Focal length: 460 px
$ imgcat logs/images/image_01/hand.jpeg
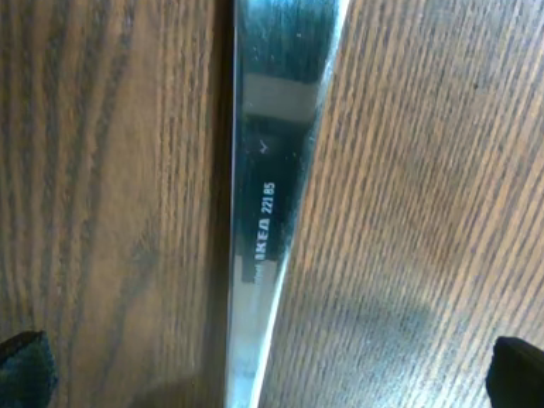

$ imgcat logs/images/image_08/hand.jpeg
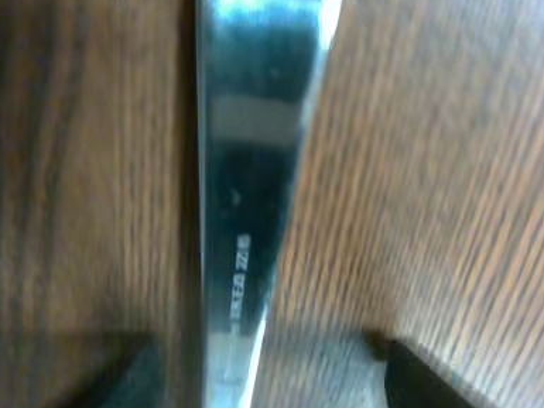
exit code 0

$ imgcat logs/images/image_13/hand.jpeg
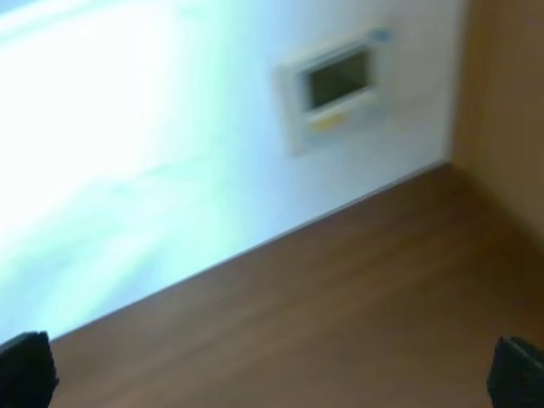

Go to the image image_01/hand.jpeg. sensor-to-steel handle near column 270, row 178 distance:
90 mm
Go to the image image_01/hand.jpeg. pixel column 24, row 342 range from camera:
87 mm
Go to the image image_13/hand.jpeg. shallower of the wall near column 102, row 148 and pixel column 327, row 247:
the wall near column 102, row 148
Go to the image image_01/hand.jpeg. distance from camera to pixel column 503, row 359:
91 mm
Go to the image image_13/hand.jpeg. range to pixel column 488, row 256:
561 mm
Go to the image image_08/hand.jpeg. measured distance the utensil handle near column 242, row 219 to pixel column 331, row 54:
31 mm
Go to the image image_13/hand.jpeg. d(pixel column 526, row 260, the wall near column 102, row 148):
494 mm
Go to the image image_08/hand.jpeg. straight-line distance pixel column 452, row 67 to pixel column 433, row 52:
4 mm
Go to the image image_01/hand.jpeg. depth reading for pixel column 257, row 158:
88 mm
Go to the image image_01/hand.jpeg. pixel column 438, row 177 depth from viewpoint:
95 mm
